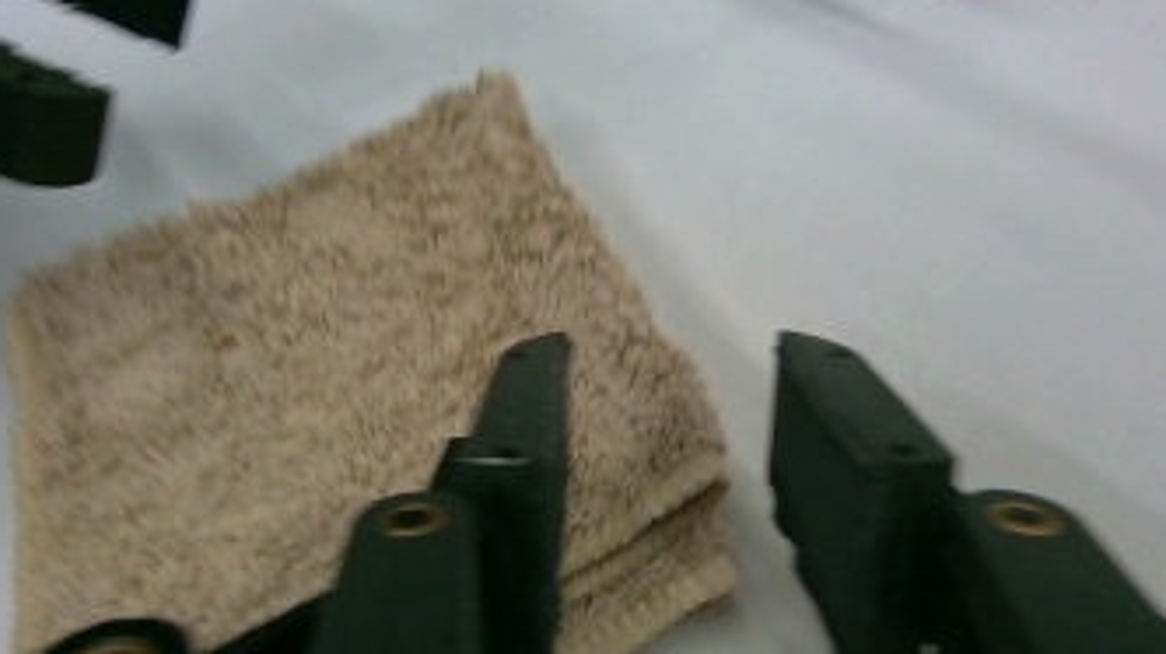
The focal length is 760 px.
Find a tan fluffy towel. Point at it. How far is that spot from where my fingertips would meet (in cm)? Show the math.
Where the fingertips would meet: pixel (668, 390), depth ≈ 11.2 cm
Tan fluffy towel: pixel (257, 347), depth ≈ 15.4 cm
Forward = object depth − fingertip depth = 15.4 − 11.2 = 4.2 cm
Right of the fingertips ≈ -8.0 cm
Down from the fingertips ≈ -0.6 cm
Straight-line distance = √(forward² + right² + down²) = √(4.2² + (-8.0)² + (-0.6)²) = 9.1 cm
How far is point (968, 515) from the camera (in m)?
0.07
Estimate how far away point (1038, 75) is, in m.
0.17
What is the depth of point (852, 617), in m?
0.07
